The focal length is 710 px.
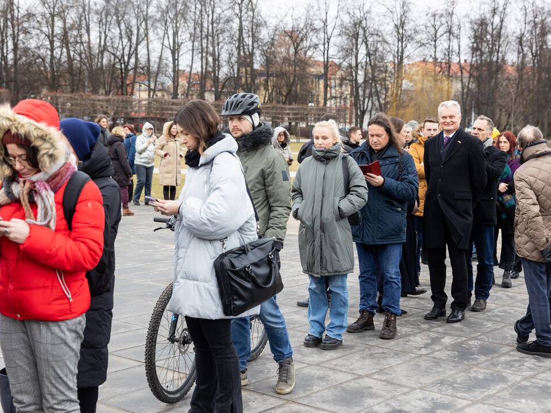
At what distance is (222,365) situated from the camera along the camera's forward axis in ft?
11.9

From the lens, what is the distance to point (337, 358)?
5.41 metres

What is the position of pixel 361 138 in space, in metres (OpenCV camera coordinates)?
(1.24, -0.98, 10.22)

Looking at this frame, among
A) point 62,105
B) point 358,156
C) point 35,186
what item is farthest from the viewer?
point 62,105

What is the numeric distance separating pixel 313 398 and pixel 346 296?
4.26 ft

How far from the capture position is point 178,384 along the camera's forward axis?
4.48 m

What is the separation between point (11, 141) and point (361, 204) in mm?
3244

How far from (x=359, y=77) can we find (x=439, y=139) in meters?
59.8

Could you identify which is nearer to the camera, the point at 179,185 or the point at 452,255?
the point at 452,255

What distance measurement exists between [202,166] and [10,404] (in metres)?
1.44

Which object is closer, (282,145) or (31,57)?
(282,145)

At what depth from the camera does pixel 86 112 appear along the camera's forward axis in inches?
2104

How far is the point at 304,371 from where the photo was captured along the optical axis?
5.09 meters

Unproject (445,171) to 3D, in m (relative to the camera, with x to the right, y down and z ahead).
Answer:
(1.59, -0.33, 6.60)

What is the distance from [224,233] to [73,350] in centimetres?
93

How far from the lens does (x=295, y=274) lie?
8.68m

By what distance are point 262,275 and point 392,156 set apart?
2.95 metres

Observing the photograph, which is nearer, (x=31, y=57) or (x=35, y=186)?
(x=35, y=186)

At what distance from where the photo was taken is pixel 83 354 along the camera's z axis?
3.22 m

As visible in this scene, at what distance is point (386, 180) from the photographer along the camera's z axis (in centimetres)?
608

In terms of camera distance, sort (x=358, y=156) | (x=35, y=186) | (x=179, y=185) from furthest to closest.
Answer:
(x=179, y=185)
(x=358, y=156)
(x=35, y=186)

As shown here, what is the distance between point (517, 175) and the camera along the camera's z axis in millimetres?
5621

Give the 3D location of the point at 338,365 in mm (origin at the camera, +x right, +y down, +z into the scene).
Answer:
(469, 1177, 5229)
